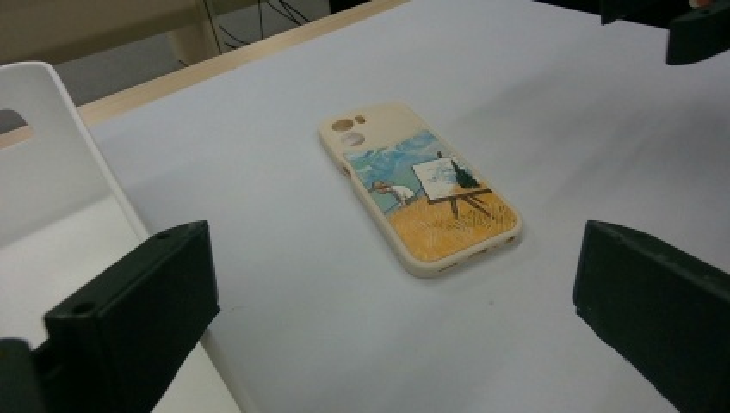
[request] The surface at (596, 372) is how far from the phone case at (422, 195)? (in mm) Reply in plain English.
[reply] The straight-line distance between the phone case at (422, 195) and the surface at (596, 372) is 134 mm.
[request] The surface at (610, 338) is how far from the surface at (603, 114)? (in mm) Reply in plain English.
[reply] The straight-line distance between the surface at (603, 114) and the surface at (610, 338) is 331 mm.
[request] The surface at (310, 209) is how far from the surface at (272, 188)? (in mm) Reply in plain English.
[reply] The straight-line distance between the surface at (272, 188) and the surface at (310, 209) is 38 mm.
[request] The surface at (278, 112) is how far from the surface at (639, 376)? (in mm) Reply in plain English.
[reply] The straight-line distance between the surface at (639, 376) and the surface at (278, 112) is 324 mm.
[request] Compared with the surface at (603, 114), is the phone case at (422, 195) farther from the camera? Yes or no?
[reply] No
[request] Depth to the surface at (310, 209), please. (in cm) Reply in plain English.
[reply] Along the camera's viewing axis, the surface at (310, 209) is 25.9 cm out.
